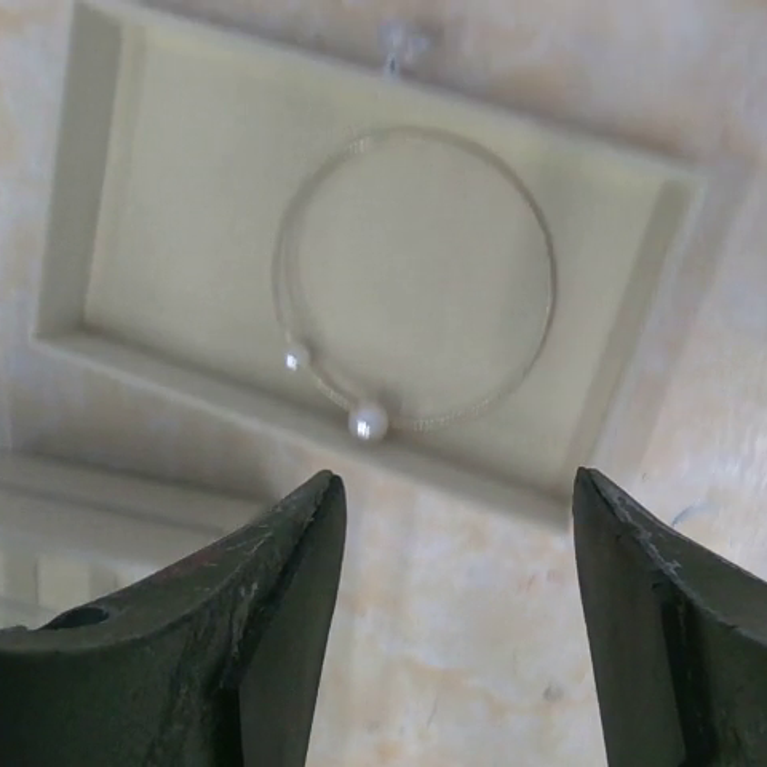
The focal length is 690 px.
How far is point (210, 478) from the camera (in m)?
0.30
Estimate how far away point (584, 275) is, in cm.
25.3
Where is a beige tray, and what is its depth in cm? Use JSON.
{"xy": [210, 112], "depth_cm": 26.5}
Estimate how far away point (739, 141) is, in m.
0.23
